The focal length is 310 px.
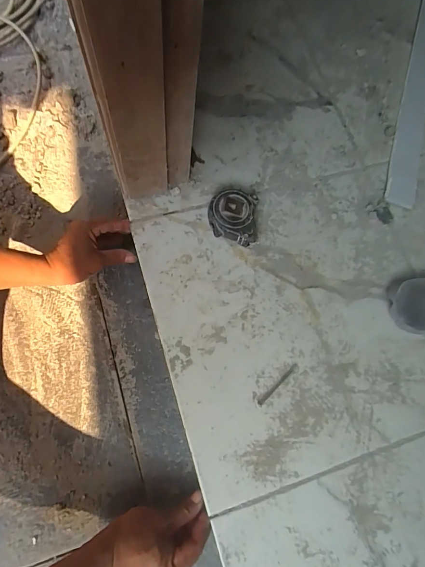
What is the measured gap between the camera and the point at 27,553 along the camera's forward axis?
376 mm

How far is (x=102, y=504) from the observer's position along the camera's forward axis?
1.308 feet

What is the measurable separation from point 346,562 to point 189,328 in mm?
341

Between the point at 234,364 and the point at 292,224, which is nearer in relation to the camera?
the point at 234,364

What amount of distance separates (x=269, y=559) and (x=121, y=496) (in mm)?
198

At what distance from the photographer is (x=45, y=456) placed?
15.95 inches

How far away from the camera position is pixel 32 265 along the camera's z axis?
376 mm

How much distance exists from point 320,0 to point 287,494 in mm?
897

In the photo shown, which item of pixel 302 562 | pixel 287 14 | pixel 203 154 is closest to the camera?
pixel 302 562

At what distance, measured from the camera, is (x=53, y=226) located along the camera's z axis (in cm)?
48.5

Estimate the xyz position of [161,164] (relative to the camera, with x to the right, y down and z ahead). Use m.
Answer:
(-0.068, -0.157, 0.404)

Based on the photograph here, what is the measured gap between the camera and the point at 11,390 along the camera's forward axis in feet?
1.39

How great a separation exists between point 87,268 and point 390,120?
0.58 meters

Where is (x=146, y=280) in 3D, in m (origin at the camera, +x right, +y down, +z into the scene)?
(-0.095, -0.004, 0.434)

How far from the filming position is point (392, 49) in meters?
0.61

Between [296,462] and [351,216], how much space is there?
37.2 cm

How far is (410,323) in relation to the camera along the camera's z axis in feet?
1.46

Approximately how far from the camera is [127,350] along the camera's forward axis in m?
0.45

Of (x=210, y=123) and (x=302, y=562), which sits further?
(x=210, y=123)

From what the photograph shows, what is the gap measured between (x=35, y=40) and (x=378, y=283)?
76.9cm

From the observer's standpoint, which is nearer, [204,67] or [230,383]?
[230,383]

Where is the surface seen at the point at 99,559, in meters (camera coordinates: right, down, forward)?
(-0.119, 0.289, 0.316)

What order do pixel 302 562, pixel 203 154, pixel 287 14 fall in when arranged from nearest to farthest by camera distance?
pixel 302 562 → pixel 203 154 → pixel 287 14
